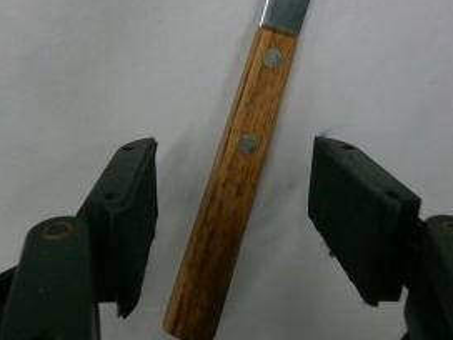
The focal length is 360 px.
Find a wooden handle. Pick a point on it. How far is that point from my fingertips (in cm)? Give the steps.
Where the fingertips would meet: at (235, 164), depth ~ 11.4 cm
Wooden handle: at (199, 295), depth ~ 11.1 cm
Ahead = object depth - fingertip depth = 11.1 - 11.4 = -0.3 cm
Right of the fingertips ~ -1.1 cm
Down from the fingertips ~ 4.0 cm
Straight-line distance = sqrt(ahead**2 + right**2 + down**2) = sqrt((-0.3)**2 + (-1.1)**2 + 4.0**2) = 4.2 cm
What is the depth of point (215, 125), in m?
0.119
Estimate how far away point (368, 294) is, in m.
0.068
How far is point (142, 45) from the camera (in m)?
0.120
